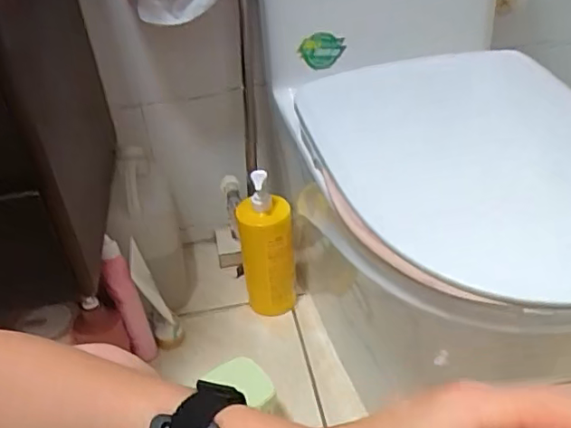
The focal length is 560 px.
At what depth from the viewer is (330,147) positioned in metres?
0.897

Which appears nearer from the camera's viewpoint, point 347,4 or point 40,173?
point 40,173

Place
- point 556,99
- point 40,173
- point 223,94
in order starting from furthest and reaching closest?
point 223,94 → point 556,99 → point 40,173

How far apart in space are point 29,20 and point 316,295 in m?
0.750

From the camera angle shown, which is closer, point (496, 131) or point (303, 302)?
point (496, 131)

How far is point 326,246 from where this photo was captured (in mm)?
1231

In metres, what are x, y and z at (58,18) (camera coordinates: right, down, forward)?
(-0.394, -0.338, 0.968)

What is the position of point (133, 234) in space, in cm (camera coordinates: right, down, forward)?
(-27.6, 3.8, 100.4)

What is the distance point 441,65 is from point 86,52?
1.982 feet

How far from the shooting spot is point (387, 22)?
99.1cm

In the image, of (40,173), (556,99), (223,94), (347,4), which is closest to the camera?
(40,173)

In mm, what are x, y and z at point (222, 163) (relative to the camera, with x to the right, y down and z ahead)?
(-134, -107, 1181)

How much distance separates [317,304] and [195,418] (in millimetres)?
914

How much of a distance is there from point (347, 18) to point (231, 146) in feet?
1.091

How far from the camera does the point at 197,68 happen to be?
1.002m

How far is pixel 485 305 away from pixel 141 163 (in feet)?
2.446

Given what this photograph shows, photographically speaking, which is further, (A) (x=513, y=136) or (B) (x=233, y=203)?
(B) (x=233, y=203)

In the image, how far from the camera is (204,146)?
1154 mm

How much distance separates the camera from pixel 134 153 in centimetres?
108.2

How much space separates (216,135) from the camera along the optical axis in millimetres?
1120

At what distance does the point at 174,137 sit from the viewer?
114.8 cm

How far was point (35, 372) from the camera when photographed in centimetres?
28.9

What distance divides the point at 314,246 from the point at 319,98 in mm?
446
